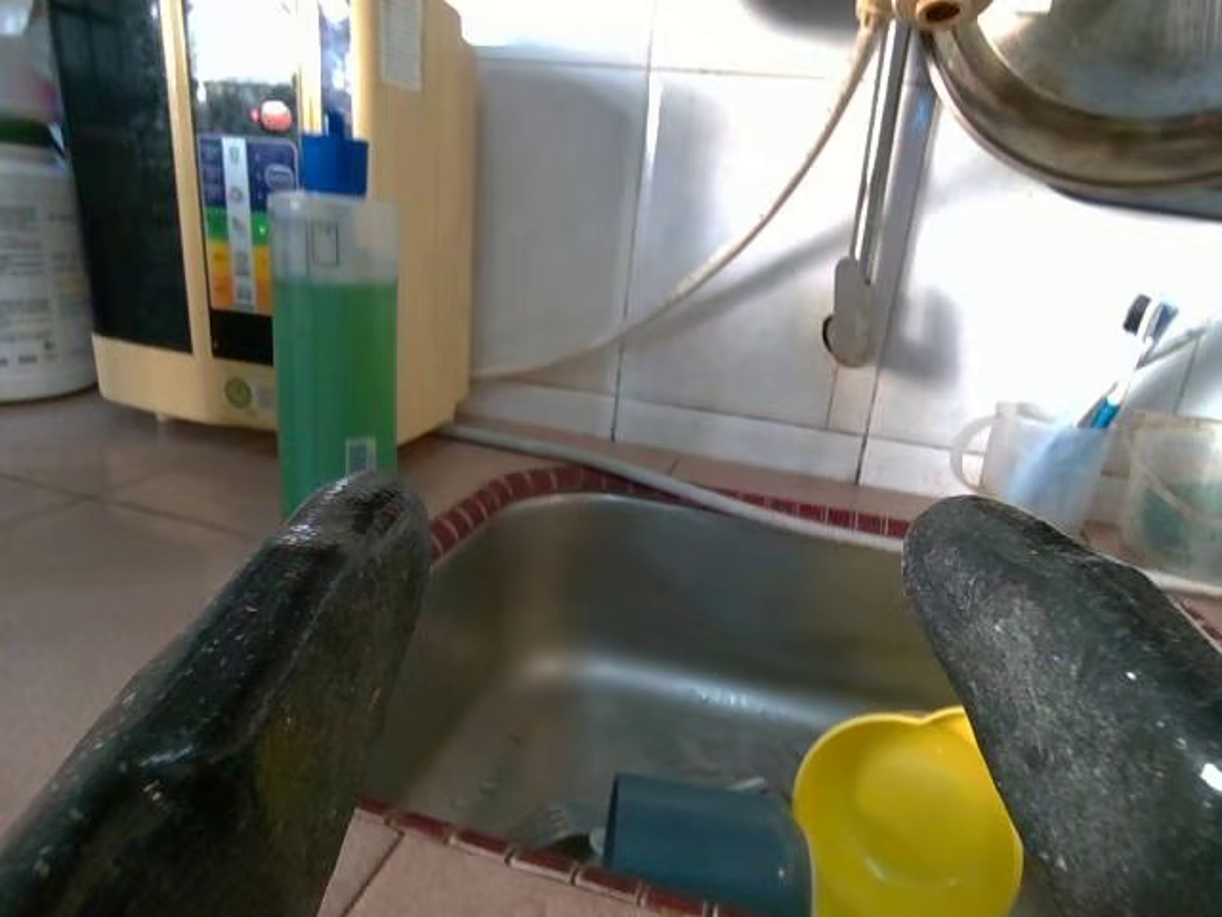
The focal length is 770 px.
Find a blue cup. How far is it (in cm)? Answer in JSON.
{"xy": [701, 841], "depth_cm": 34.3}
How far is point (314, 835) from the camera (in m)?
0.07
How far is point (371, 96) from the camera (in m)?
0.41
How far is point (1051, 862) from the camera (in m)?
0.07
